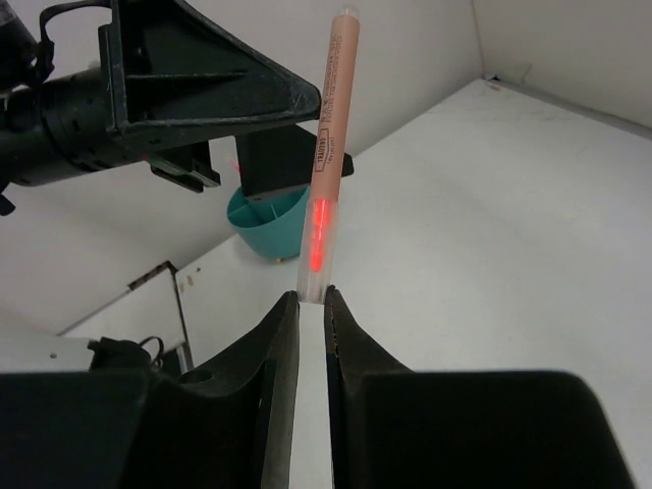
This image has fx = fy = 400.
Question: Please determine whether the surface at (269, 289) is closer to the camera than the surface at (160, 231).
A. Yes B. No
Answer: A

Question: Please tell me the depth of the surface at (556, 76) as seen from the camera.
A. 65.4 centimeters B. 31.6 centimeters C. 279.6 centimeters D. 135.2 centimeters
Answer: A

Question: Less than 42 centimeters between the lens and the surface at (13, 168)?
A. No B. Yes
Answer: B

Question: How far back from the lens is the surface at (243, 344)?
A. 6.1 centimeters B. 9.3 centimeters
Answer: B

